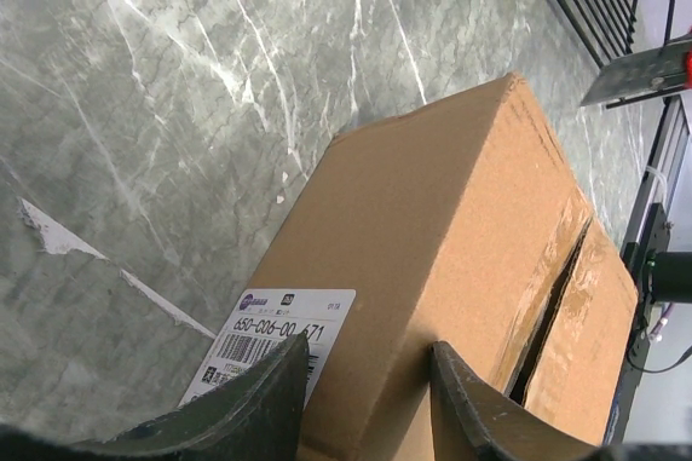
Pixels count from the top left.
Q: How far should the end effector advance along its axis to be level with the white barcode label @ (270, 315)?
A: 3.0 cm.
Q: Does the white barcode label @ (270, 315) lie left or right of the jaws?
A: Left.
